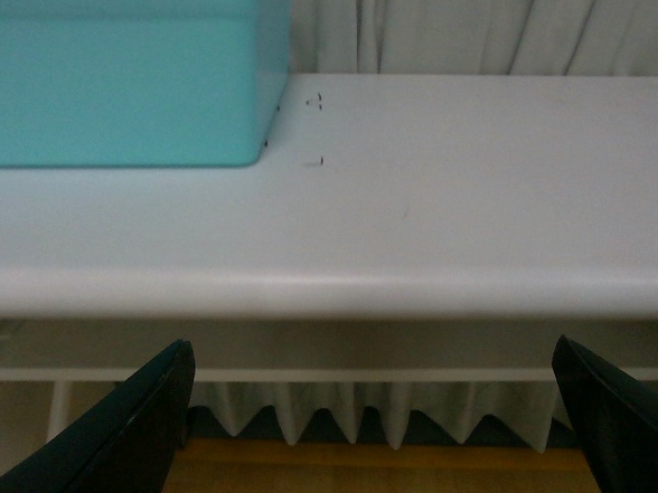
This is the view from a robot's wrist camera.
which one closer to camera, pixel [429, 196] or pixel [429, 9]?
pixel [429, 196]
Between the table near [416, 219] and pixel [550, 313], what's closest to the camera?
pixel [550, 313]
Which one's nearer, pixel [347, 3] or pixel [35, 310]?
pixel [35, 310]
